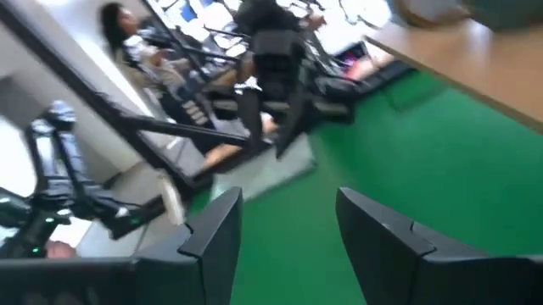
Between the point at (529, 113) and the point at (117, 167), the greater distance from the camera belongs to the point at (117, 167).
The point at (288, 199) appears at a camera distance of 471 millimetres.
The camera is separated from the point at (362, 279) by 86 millimetres.
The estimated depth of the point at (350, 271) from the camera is 310 millimetres.
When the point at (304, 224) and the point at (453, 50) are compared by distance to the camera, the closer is the point at (453, 50).
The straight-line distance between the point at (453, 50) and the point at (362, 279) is 239 millimetres.
